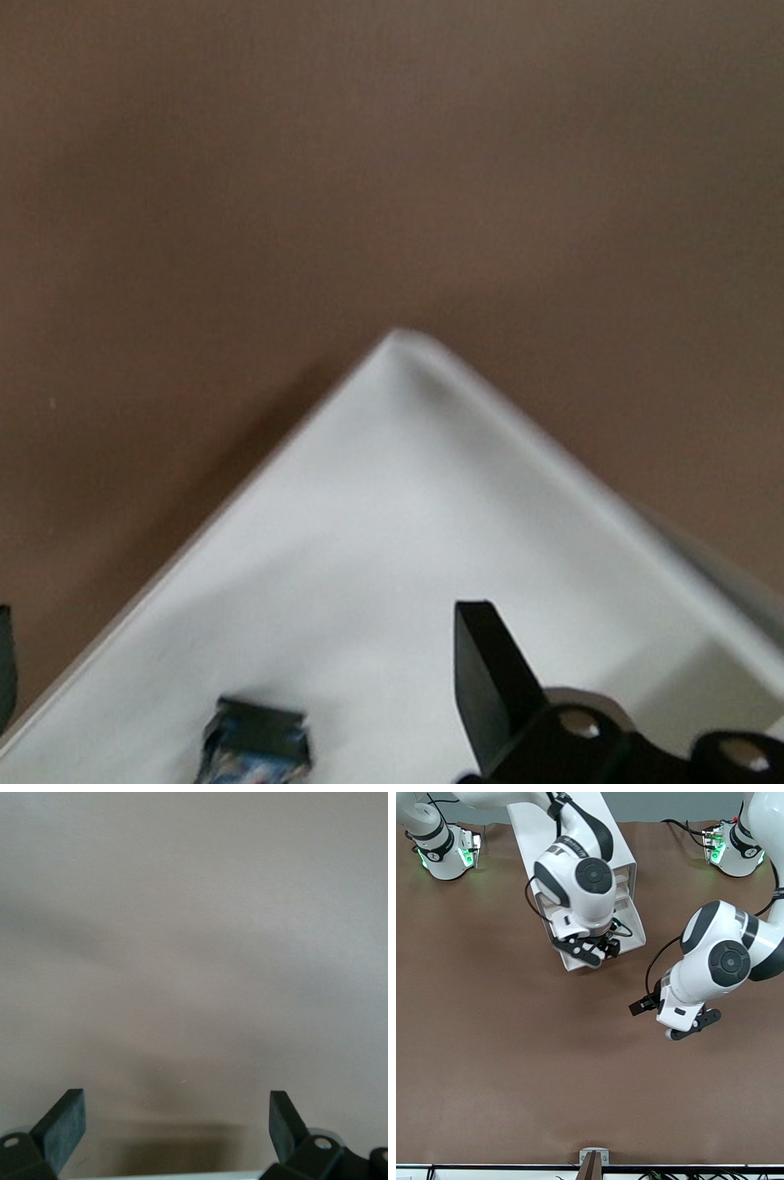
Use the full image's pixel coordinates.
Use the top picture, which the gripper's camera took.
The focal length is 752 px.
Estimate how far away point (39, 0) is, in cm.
29.2
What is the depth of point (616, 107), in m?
0.32
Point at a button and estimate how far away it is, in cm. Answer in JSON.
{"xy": [255, 757], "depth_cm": 26.7}
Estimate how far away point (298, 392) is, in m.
0.32
